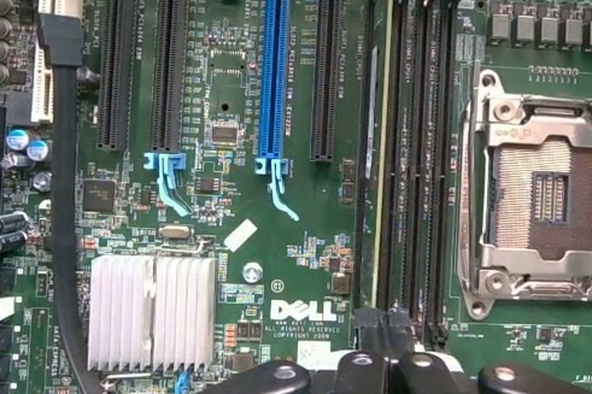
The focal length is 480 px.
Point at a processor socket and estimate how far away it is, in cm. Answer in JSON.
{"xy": [555, 184], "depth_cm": 19.7}
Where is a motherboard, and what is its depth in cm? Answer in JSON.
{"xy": [269, 260], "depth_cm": 19.1}
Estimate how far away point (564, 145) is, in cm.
19.7
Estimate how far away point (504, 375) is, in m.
0.099
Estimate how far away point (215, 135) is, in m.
0.189
